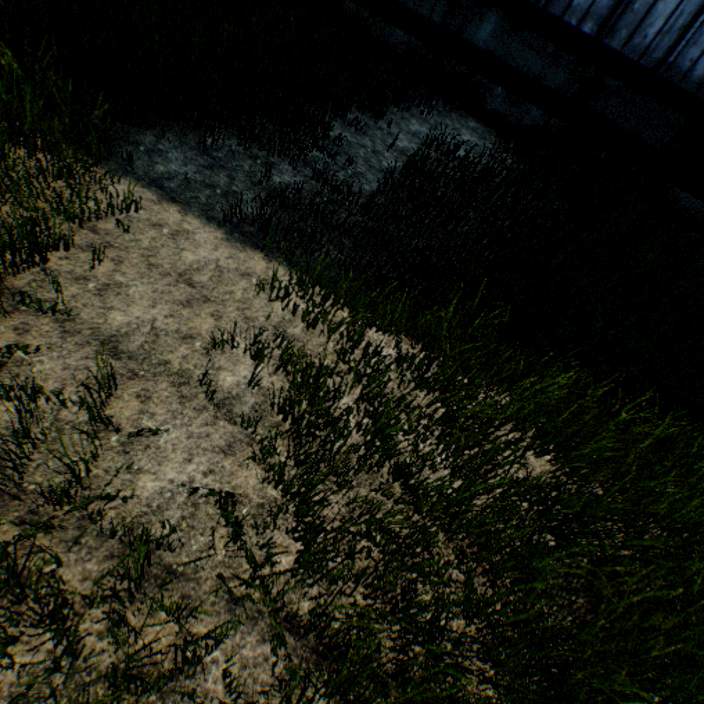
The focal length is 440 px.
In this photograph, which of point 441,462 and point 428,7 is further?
point 428,7

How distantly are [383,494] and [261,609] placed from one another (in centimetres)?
114

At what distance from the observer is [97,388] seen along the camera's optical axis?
3.09m

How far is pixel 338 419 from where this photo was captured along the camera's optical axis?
11.4ft

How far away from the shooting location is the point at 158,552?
2.66 metres

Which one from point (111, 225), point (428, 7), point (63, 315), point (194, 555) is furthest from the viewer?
point (428, 7)

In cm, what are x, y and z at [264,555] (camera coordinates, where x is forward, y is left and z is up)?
(282, 56, -127)

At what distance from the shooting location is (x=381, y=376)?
387cm

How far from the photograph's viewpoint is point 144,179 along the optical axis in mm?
4606

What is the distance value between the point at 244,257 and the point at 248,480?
2339 millimetres

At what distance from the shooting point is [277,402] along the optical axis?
3406mm

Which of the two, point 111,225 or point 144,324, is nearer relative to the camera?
point 144,324

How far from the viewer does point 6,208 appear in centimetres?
369

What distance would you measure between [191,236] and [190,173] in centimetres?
110

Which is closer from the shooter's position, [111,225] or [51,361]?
[51,361]

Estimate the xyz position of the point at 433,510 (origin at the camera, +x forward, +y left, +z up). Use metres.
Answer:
(3.24, -0.57, -1.13)

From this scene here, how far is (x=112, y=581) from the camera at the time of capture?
249cm

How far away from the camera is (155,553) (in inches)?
104

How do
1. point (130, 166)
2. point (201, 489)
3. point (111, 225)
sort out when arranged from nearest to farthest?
point (201, 489) < point (111, 225) < point (130, 166)

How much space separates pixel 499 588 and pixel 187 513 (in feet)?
7.53

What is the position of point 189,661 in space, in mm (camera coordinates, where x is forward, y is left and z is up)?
(2330, 847, -1600)

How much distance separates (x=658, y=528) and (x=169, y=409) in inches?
179

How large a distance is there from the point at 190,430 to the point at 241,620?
1.25m
